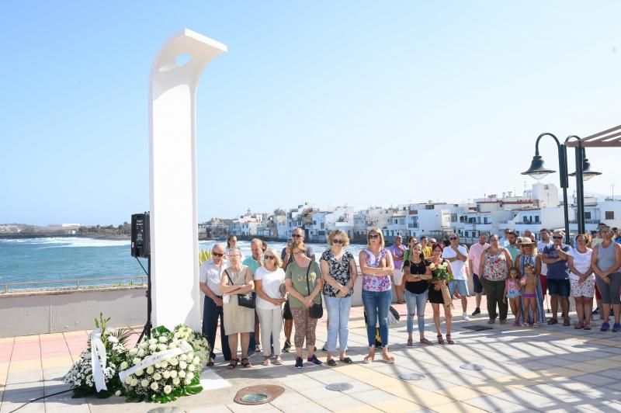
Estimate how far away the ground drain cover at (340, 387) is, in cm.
538.1
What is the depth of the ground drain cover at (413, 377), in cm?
569.1
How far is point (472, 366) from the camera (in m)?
6.035
